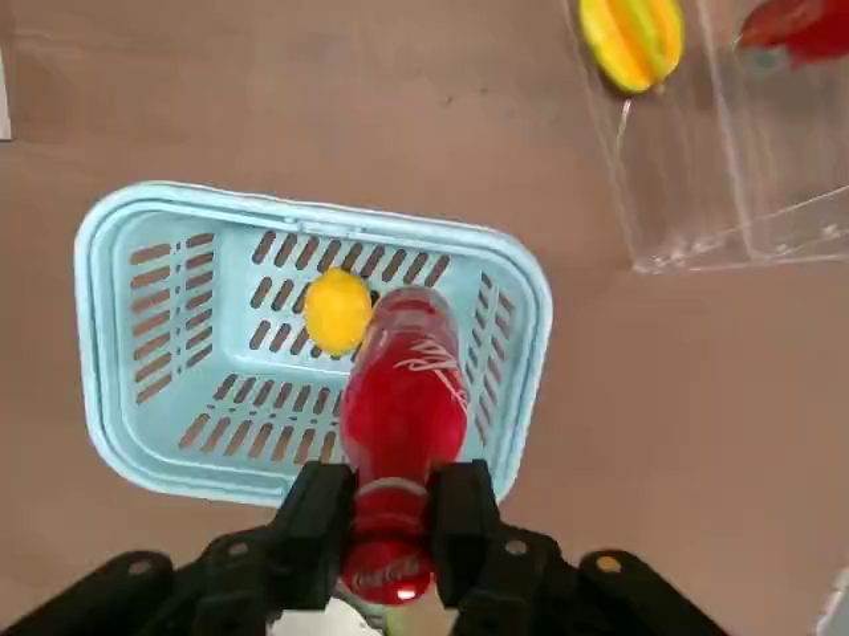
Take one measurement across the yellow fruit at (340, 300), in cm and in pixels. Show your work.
Real size: about 7.7 cm
Endpoints: (317, 347), (353, 276)
Size in pixels = sqrt((353 - 317)^2 + (347 - 276)^2) = 80 px
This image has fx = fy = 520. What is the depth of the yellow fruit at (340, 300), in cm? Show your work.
Depth = focal length * real size / size in pixels = 520 * 7.7 / 80 = 50.0 cm
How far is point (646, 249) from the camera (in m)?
0.516
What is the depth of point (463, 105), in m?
0.474
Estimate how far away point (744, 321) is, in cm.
54.1
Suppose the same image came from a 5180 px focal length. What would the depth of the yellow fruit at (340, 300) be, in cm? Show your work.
Depth = focal length * real size / size in pixels = 5180 * 7.7 / 80 = 498.6 cm
